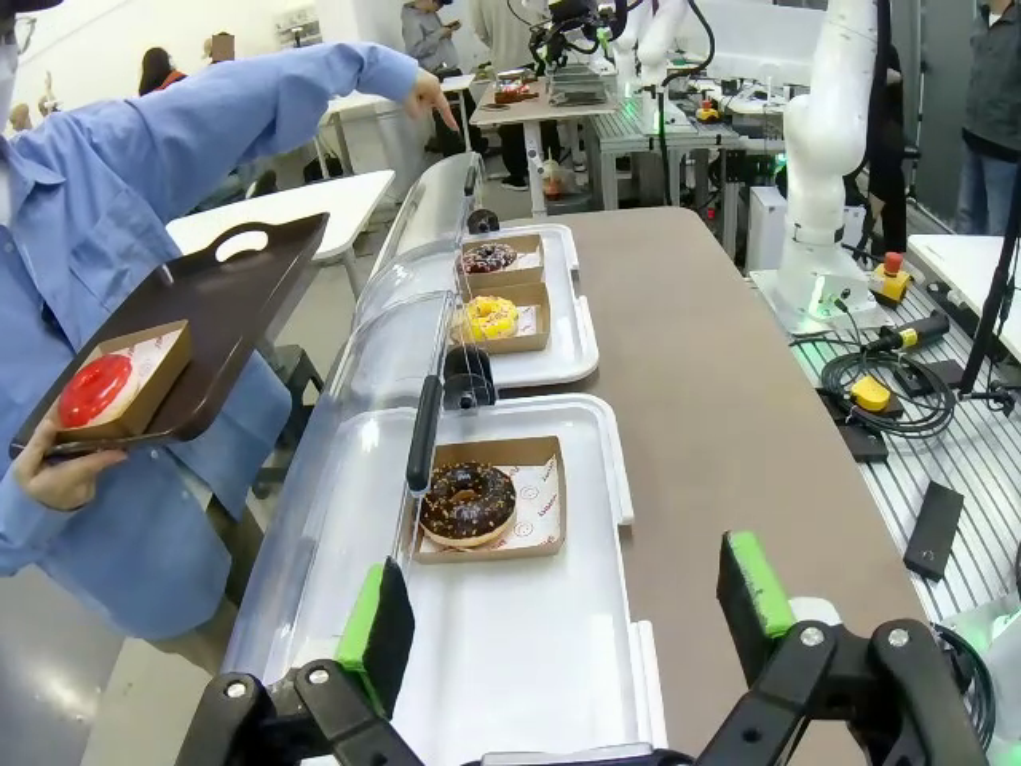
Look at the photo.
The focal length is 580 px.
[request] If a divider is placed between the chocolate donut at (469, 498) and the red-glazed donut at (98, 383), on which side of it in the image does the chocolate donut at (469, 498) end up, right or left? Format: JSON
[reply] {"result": "right"}
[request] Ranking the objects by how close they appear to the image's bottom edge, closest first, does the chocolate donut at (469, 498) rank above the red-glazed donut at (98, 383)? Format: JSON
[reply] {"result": "yes"}
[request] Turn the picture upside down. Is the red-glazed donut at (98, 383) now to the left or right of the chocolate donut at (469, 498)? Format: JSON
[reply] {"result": "right"}
